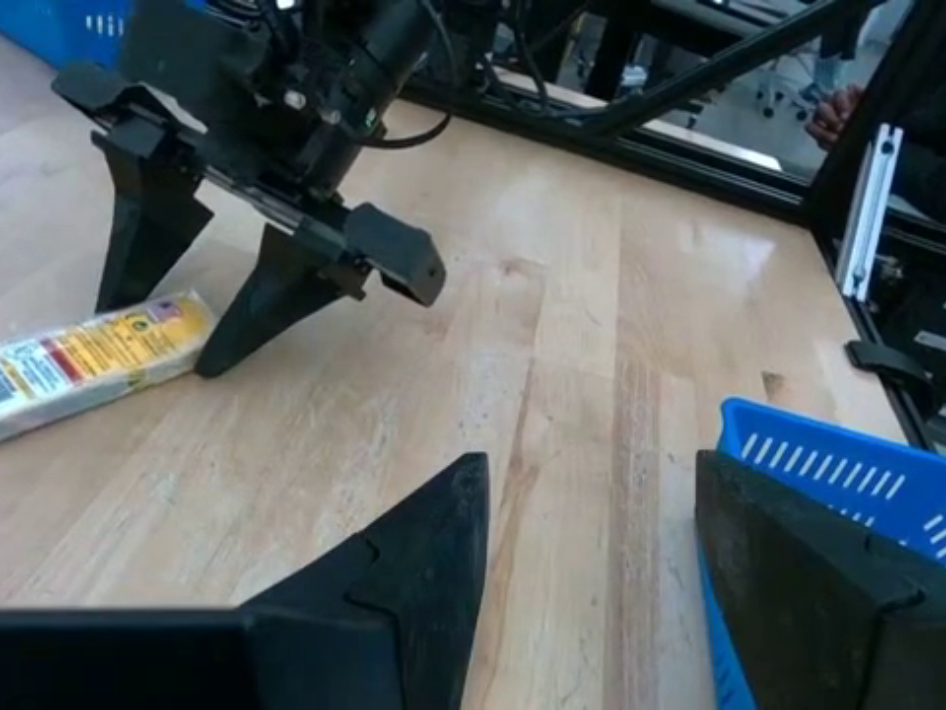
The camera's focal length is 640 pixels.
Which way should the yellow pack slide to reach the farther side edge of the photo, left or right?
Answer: Right.
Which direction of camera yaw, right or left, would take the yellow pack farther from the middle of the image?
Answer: Right.
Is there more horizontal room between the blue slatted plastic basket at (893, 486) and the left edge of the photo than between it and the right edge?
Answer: Yes.
